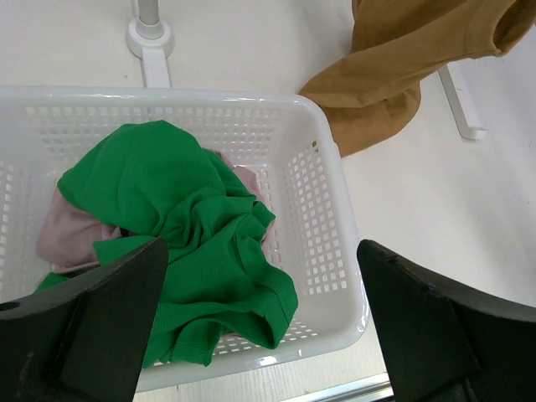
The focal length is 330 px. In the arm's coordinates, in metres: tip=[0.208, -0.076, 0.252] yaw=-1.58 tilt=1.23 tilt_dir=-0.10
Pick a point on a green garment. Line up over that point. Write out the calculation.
Green garment: at (147, 180)
Spot straight below the gripper: (228, 281)
Error right in the image: about -0.075 m
Error up in the image: about 0.084 m
Image right, in the arm's axes = (cos(yaw), sin(yaw)) = (cos(-1.58), sin(-1.58)) = (-0.009, -1.000)
Image up, in the arm's axes = (-sin(yaw), cos(yaw)) = (1.000, -0.009)
Move = error right * image right + error up * image up = -0.075 * (-0.009, -1.000) + 0.084 * (1.000, -0.009) = (0.085, 0.074) m
Goal = tip + move = (0.208, -0.076) + (0.085, 0.074) = (0.293, -0.002) m
Distance to move = sqrt(0.085^2 + 0.074^2) = 0.113 m
Lined up already (within 0.02 m)? 0.113 >= 0.02, so no
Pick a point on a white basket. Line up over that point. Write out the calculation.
White basket: at (278, 136)
Spot straight below the gripper: (228, 281)
Error right in the image: about 0.058 m
Error up in the image: about 0.183 m
Image right, in the arm's axes = (cos(yaw), sin(yaw)) = (cos(-1.58), sin(-1.58)) = (-0.009, -1.000)
Image up, in the arm's axes = (-sin(yaw), cos(yaw)) = (1.000, -0.009)
Move = error right * image right + error up * image up = 0.058 * (-0.009, -1.000) + 0.183 * (1.000, -0.009) = (0.182, -0.060) m
Goal = tip + move = (0.208, -0.076) + (0.182, -0.060) = (0.390, -0.136) m
Distance to move = sqrt(0.182^2 + (-0.060)^2) = 0.192 m
Lined up already (within 0.02 m)? 0.192 >= 0.02, so no
